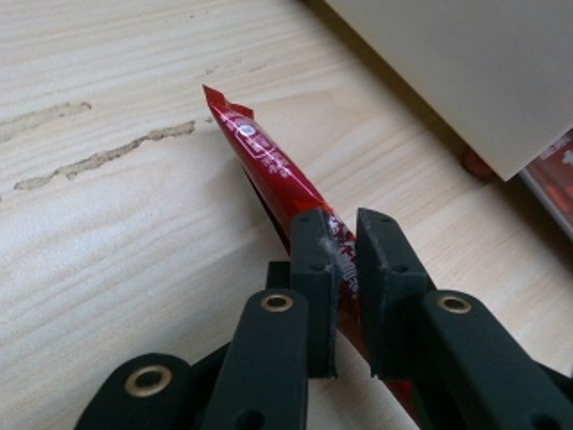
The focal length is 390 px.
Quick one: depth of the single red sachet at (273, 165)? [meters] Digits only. 0.107
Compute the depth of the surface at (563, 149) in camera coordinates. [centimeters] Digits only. 11.7
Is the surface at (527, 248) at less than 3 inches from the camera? no
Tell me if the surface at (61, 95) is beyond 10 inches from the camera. no
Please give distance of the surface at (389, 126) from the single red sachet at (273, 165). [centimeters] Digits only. 7.8
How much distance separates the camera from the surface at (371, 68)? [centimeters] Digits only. 17.7
